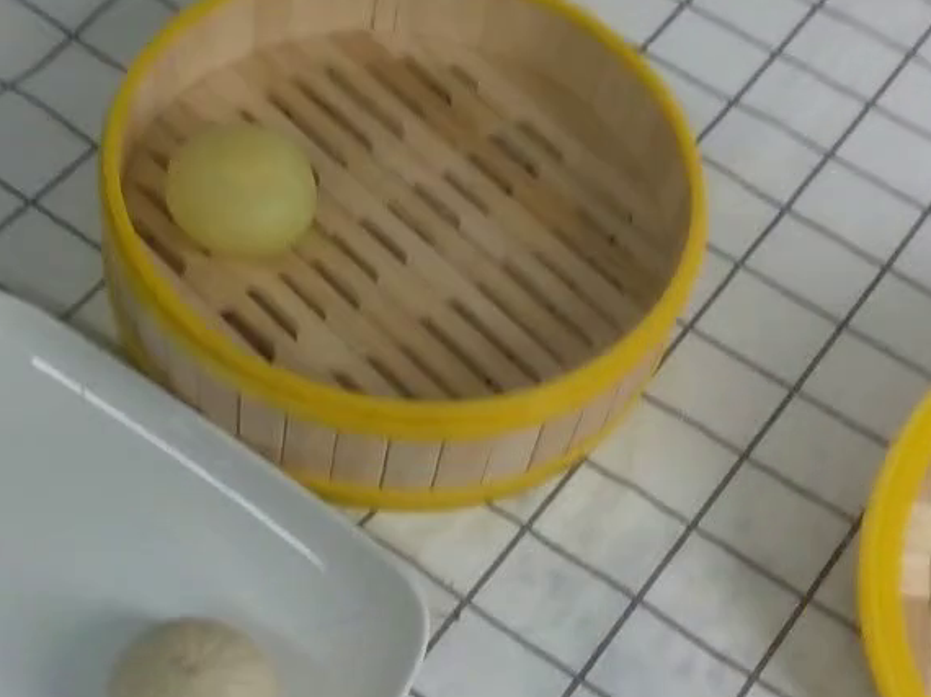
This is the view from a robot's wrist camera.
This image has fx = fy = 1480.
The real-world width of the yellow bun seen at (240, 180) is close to 5.5 cm.
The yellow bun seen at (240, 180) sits 53.9 cm from the camera.
